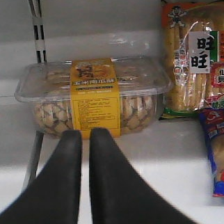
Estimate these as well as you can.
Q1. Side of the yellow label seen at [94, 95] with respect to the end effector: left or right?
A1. right

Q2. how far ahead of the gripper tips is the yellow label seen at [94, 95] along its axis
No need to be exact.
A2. about 351mm

